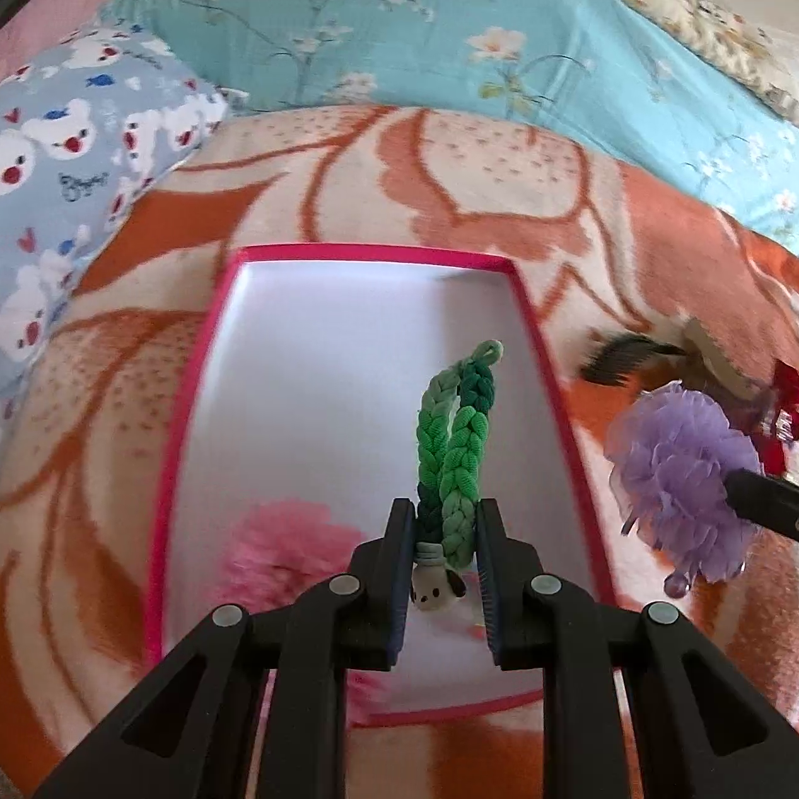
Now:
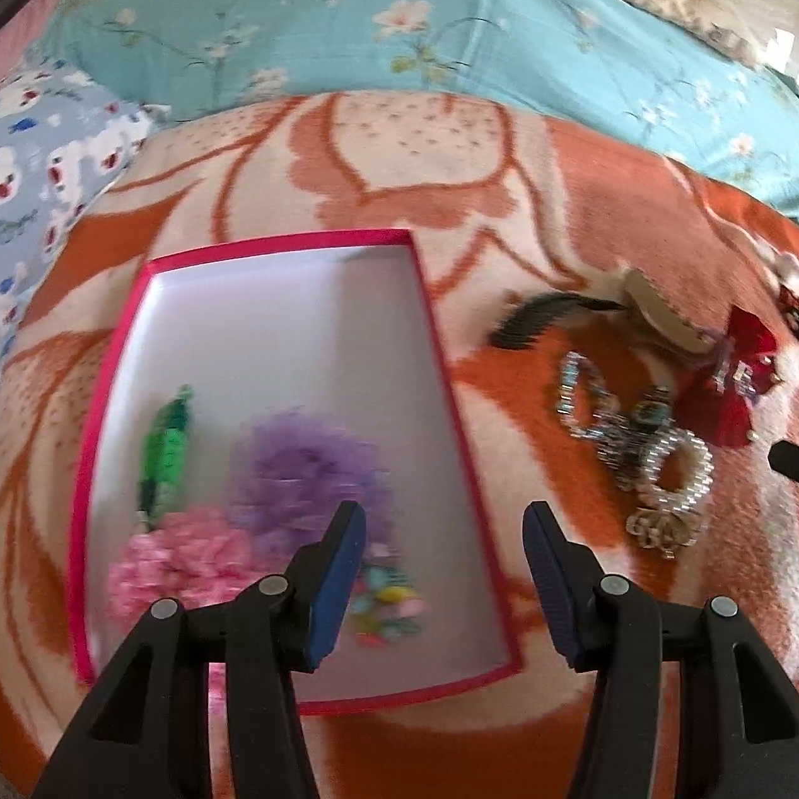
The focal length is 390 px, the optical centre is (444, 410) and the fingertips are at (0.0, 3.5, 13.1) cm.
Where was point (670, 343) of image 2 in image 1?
[723, 389]
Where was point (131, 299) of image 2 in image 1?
[221, 284]
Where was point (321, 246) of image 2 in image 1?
[424, 262]
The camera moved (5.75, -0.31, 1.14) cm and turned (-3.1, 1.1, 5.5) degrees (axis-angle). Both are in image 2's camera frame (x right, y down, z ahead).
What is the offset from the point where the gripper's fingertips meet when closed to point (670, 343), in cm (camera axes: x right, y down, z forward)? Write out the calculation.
In image 1: (723, 389)
Lens distortion: too large to triangulate
Estimated depth ≈ 26.4 cm
Right of the camera ≈ 17.6 cm
Down from the camera ≈ -5.2 cm
Offset = (right, down, depth) - fingertips = (17.6, -5.2, 26.4) - (0.0, 3.5, 13.1) = (17.6, -8.7, 13.3) cm
Would the fingertips close on that exact spot? no
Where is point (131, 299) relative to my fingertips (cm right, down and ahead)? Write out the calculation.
In image 1: (221, 284)
Lens distortion: too large to triangulate
Estimated depth ≈ 19.4 cm
Right of the camera ≈ -21.4 cm
Down from the camera ≈ -7.6 cm
Offset = (right, down, depth) - fingertips = (-21.4, -7.6, 19.4) - (0.0, 3.5, 13.1) = (-21.4, -11.1, 6.3) cm
Would the fingertips close on that exact spot? no
